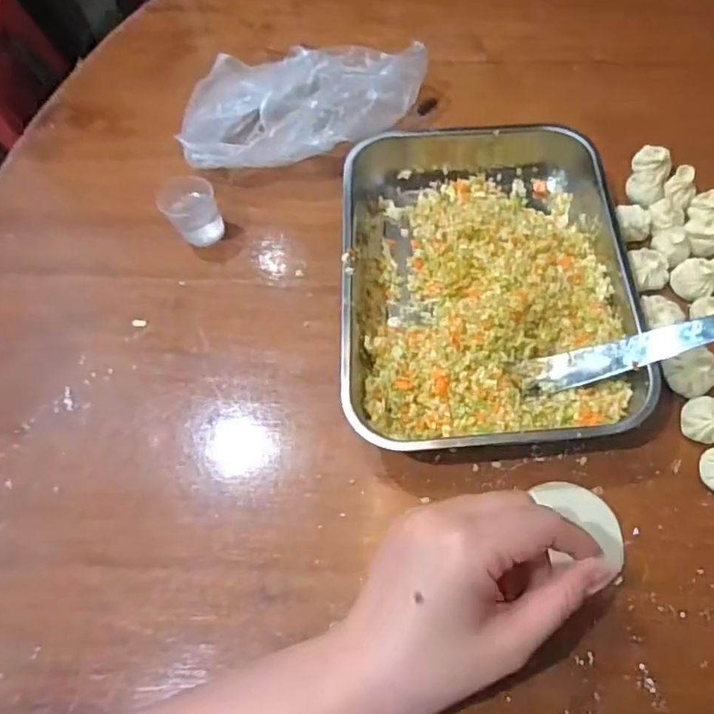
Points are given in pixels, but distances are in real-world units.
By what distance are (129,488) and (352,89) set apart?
332mm

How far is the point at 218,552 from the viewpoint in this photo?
0.352 metres

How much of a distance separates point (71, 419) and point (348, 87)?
31.2 centimetres

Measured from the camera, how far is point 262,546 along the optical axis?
13.66 inches

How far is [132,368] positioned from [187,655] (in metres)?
0.188

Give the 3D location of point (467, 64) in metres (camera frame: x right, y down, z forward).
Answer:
(0.111, -0.276, 0.556)

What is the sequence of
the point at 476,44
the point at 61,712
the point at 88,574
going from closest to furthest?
the point at 61,712
the point at 88,574
the point at 476,44

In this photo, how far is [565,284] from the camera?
37.2 centimetres

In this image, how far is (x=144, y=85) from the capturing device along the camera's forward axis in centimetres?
59.2

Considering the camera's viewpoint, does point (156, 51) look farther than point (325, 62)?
Yes

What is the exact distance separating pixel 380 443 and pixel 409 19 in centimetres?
48.5

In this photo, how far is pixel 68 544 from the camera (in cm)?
37.3

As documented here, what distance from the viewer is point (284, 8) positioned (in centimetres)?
63.7

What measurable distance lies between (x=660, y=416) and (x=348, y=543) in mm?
208

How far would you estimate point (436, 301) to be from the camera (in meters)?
0.408

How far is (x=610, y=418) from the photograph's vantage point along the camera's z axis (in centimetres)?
32.0

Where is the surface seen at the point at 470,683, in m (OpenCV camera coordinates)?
(0.049, 0.137, 0.233)

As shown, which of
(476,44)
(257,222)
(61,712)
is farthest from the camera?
(476,44)

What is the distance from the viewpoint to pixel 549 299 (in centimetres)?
36.8

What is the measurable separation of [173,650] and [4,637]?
9.0 cm

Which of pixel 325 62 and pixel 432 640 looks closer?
pixel 432 640

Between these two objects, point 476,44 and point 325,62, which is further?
point 476,44

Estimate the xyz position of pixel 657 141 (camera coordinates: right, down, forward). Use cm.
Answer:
(25.9, -18.4, 46.3)
